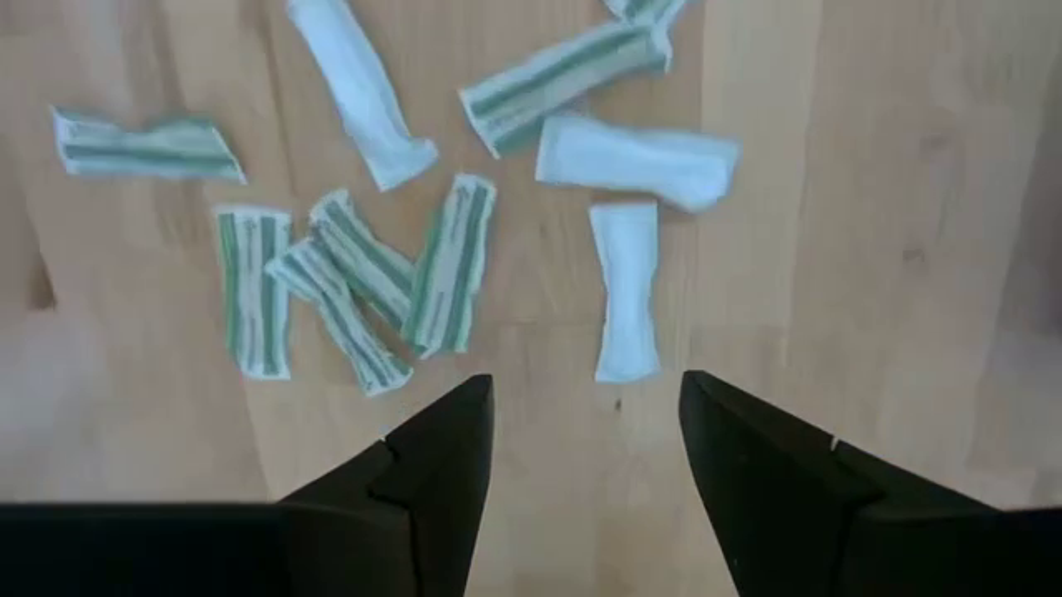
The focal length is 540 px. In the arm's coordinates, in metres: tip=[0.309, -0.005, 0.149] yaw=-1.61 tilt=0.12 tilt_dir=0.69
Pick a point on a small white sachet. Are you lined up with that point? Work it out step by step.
Small white sachet: pixel (676, 165)
Going straight down, the gripper lands at: (581, 258)
Error right in the image ≈ 0.040 m
Error up in the image ≈ 0.043 m
Image right, in the arm's axes = (cos(yaw), sin(yaw)) = (cos(-1.61), sin(-1.61)) = (-0.039, -0.999)
Image up, in the arm's axes = (-sin(yaw), cos(yaw)) = (0.999, -0.039)
Move = error right × image right + error up × image up = 0.040 × (-0.039, -0.999) + 0.043 × (0.999, -0.039) = (0.041, -0.042) m
Goal = tip + move = (0.309, -0.005) + (0.041, -0.042) = (0.350, -0.047) m
Length of the move = √(0.041² + (-0.042)²) = 0.059 m
Lined up (within 0.02 m)? 0.059 ≥ 0.02, so no
